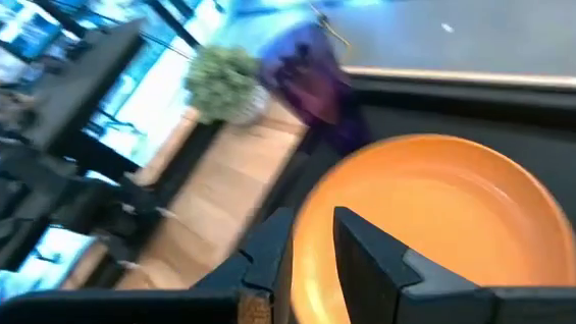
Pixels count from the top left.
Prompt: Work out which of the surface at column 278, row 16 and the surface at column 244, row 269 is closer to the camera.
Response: The surface at column 244, row 269.

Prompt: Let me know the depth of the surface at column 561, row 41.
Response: 1280 mm.

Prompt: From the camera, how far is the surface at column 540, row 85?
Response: 341 mm.

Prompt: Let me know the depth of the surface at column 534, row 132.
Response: 334 mm.

